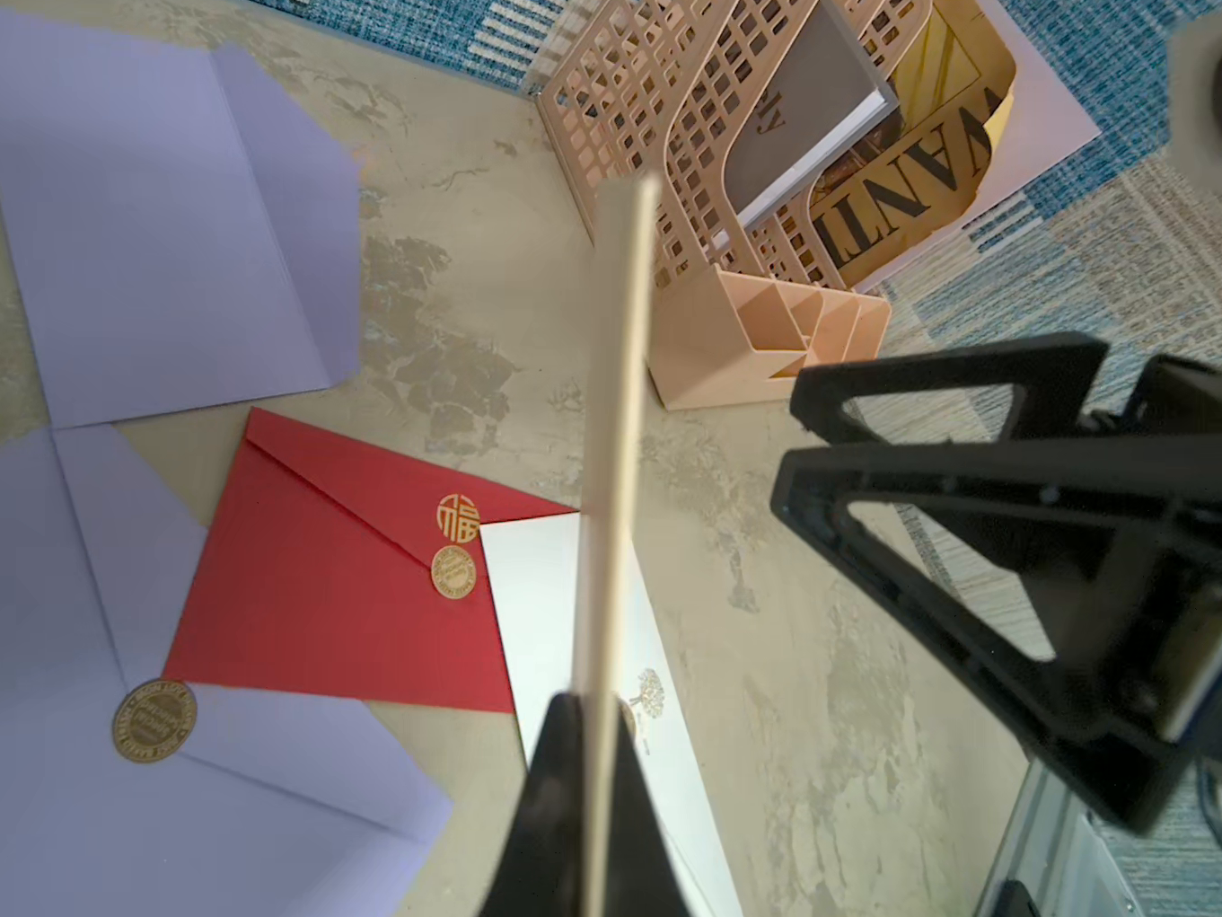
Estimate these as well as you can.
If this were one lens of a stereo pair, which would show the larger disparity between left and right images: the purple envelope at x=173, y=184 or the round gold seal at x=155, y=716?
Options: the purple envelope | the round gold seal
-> the round gold seal
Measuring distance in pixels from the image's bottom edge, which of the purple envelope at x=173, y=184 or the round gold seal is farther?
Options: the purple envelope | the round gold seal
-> the purple envelope
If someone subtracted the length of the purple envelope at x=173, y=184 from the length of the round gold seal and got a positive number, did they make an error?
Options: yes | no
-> yes
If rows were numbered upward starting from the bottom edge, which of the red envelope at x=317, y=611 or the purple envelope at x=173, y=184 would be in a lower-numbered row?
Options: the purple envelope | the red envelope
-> the red envelope
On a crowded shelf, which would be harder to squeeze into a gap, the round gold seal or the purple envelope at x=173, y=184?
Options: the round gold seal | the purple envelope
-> the purple envelope
